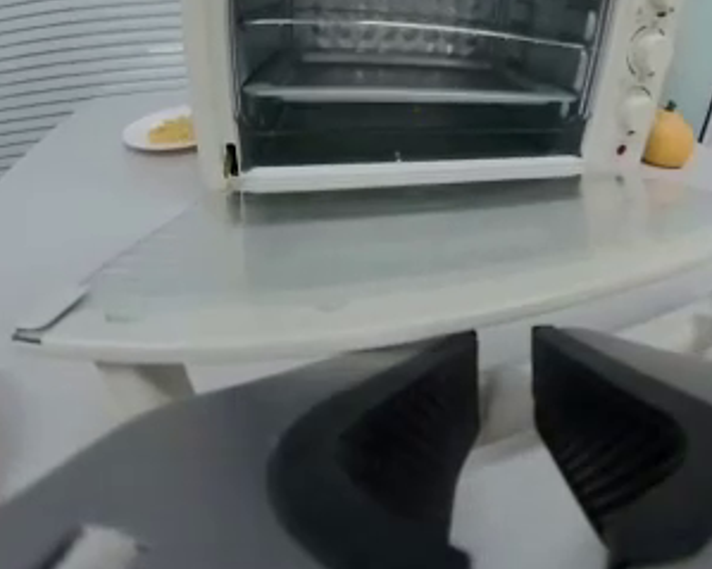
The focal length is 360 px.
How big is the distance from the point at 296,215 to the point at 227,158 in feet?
0.226

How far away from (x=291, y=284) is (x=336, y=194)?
112mm

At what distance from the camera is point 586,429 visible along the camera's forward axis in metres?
0.081

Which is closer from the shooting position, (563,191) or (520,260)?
(520,260)

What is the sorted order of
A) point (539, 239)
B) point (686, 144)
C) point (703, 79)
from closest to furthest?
point (539, 239) < point (686, 144) < point (703, 79)

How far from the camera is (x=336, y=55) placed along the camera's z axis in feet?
1.347

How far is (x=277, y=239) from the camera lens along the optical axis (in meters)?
0.277

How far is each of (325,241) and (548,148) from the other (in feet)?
0.786

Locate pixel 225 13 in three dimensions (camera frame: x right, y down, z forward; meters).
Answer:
(-0.100, -0.166, 0.199)

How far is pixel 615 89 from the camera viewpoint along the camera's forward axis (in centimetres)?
22.4

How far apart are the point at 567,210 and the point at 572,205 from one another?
0.040ft

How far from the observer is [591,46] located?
22.1cm

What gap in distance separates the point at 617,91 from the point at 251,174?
0.324 m

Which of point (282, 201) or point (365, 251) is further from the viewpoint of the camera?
point (282, 201)

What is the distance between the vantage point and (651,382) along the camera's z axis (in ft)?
0.195

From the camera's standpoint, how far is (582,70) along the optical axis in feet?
0.798

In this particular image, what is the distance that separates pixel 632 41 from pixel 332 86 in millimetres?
267

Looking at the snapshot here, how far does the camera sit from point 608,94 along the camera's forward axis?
0.750 ft

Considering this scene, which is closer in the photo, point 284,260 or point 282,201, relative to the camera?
point 284,260

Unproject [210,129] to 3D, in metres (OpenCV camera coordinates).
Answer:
(-0.110, -0.102, 0.250)

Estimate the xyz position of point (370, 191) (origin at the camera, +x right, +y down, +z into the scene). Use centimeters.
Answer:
(1.0, -8.1, 31.9)

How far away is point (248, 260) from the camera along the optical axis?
261 millimetres

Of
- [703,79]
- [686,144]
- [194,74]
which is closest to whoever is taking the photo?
[194,74]
